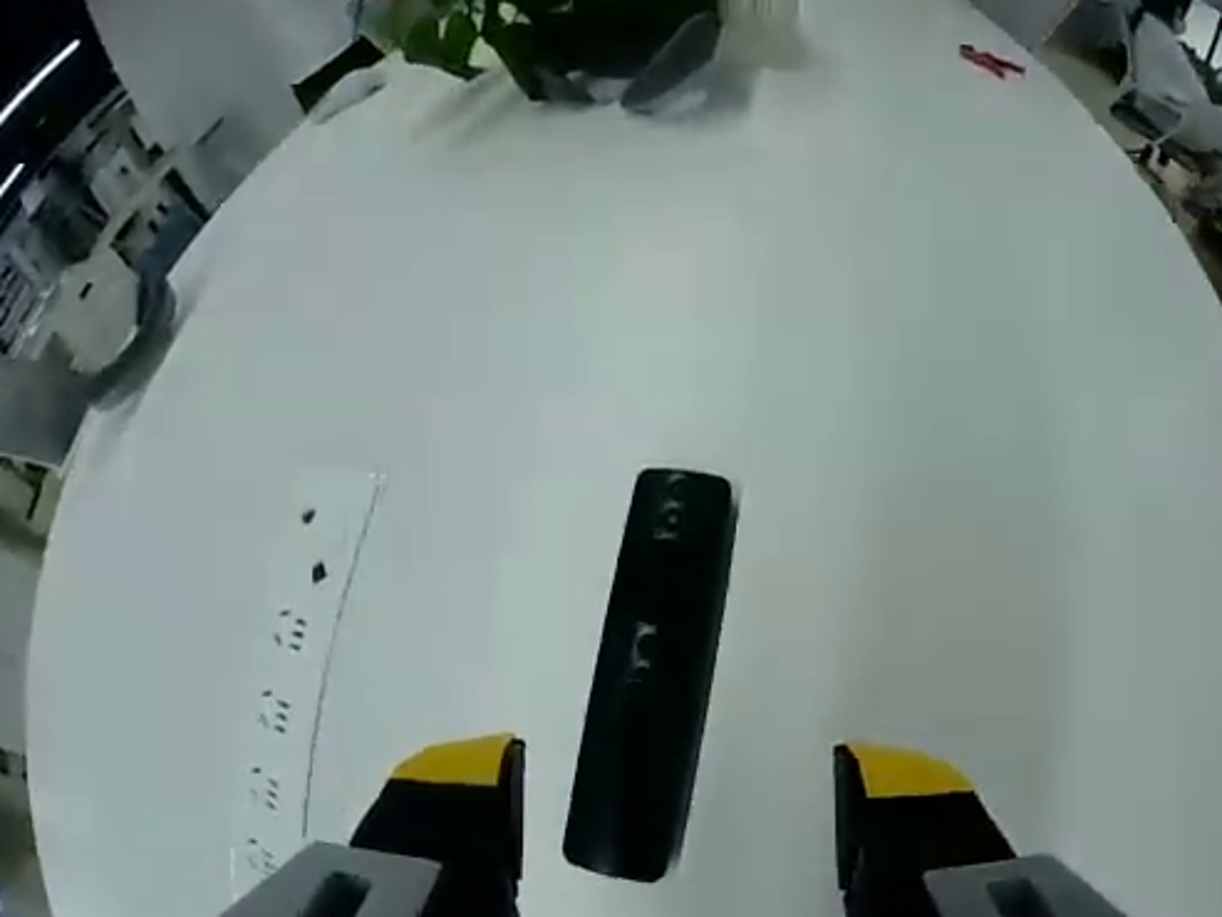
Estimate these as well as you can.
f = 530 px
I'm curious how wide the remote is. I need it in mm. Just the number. 41
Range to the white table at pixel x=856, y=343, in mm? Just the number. 235
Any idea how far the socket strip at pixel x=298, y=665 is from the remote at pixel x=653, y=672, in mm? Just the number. 177
